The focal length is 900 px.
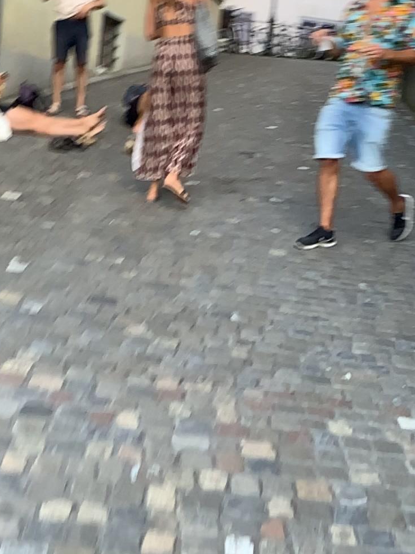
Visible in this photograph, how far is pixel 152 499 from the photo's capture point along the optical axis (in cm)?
248

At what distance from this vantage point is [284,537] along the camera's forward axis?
2388 mm

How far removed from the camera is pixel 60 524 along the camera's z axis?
233 centimetres

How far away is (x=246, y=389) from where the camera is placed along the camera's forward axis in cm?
326

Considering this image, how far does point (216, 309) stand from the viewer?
13.4 feet

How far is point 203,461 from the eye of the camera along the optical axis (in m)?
2.71

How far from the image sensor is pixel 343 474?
2.76 m

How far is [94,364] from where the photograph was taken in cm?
333

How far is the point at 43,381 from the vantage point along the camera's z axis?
10.2 ft
